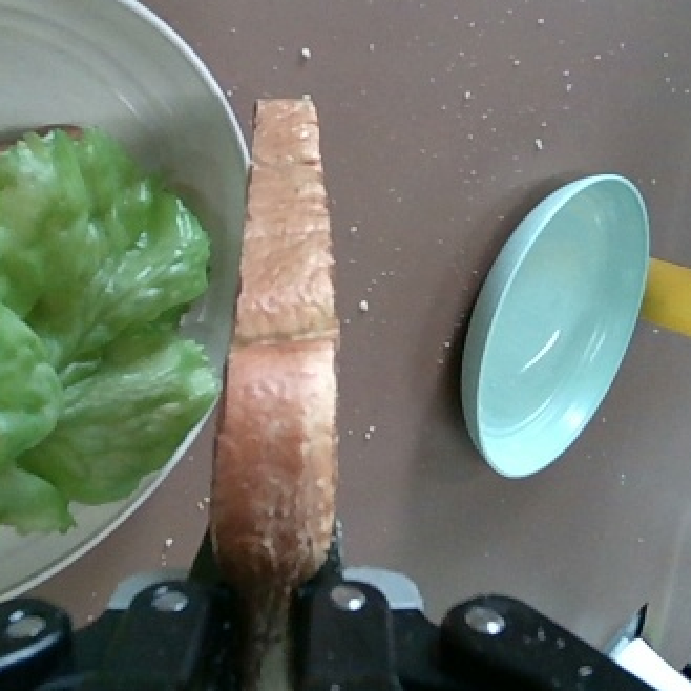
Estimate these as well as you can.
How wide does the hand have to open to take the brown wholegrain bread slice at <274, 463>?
1.6 cm

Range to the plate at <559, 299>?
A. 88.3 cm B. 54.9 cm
B.

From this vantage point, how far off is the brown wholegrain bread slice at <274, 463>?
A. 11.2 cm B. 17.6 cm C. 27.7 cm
A.

